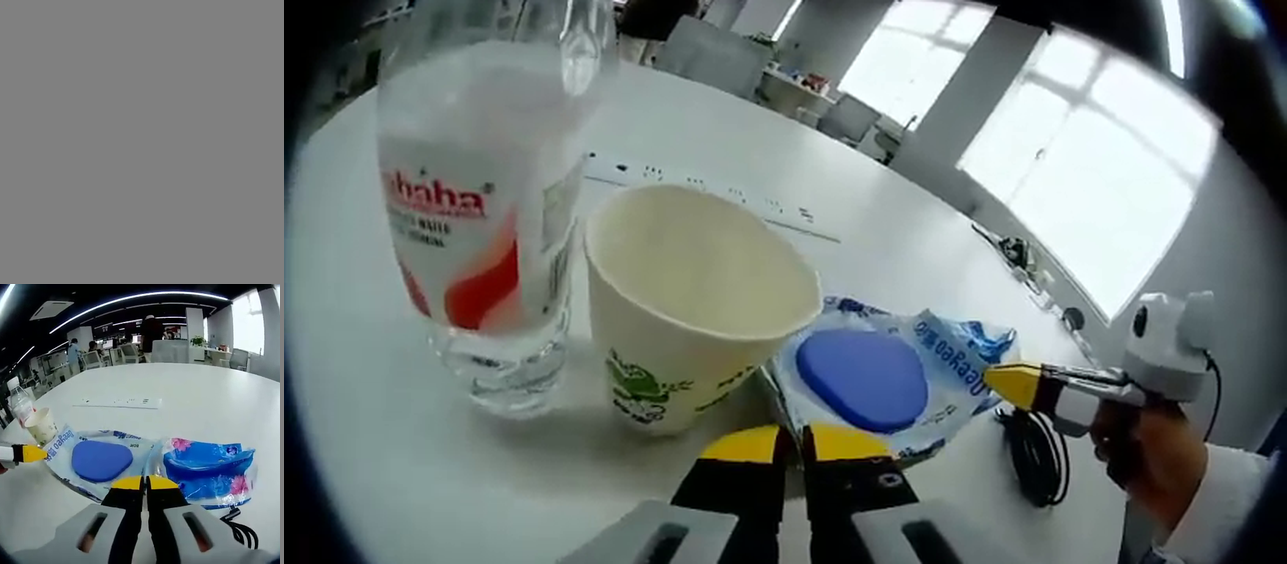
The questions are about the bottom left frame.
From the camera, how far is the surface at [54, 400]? approximately 47 cm
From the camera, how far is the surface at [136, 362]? approximately 250 cm
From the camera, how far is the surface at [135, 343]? approximately 231 cm
